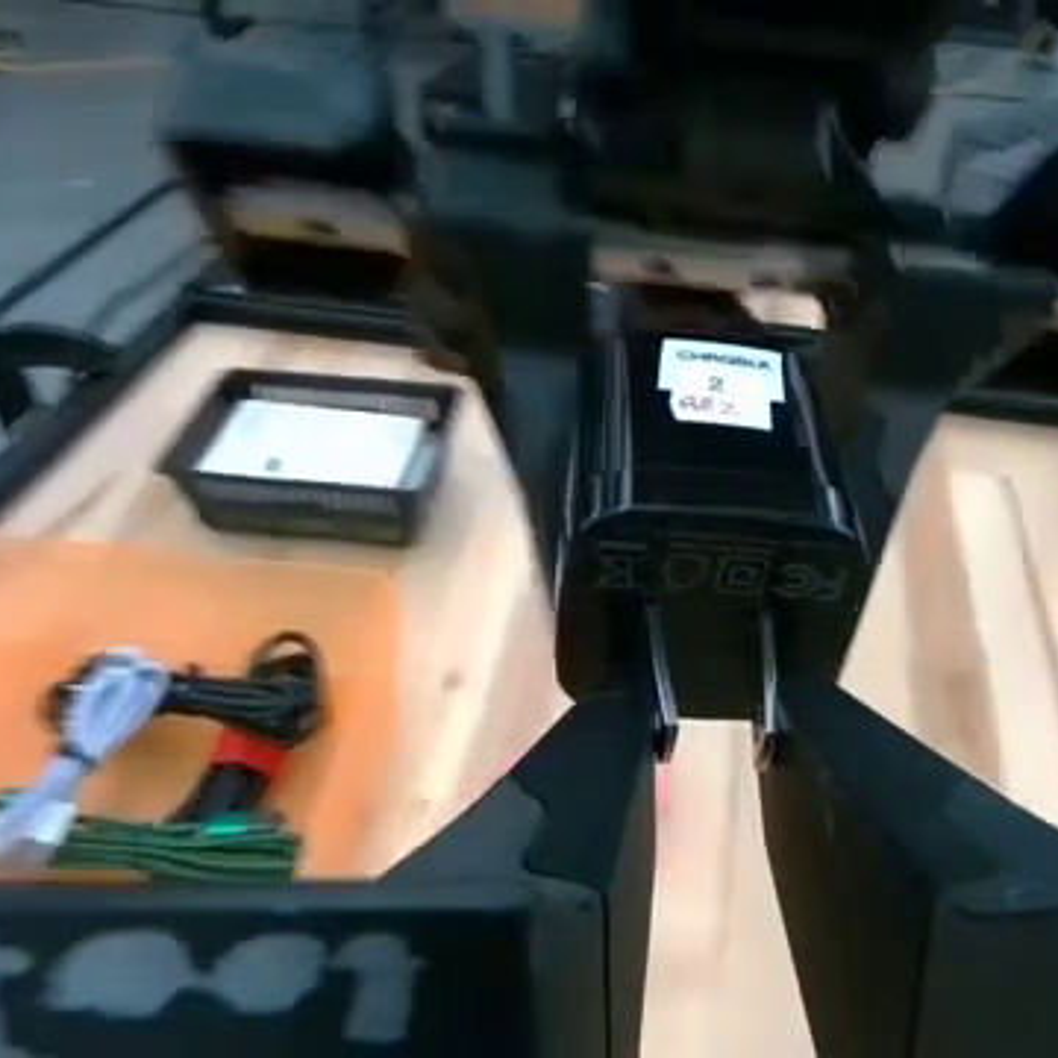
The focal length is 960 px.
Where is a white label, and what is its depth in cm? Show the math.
Pixel: (286, 442)
Endpoints: (216, 435), (408, 455)
Span in pixels = sqrt((408 - 216)**2 + (455 - 435)**2) = 193 px
Physical span ~ 11.8 cm
Depth = focal length * physical span / span in pixels = 960 * 11.8 / 193 = 58.7 cm
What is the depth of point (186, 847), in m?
0.375
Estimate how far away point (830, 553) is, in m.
0.097
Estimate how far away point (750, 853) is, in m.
0.424
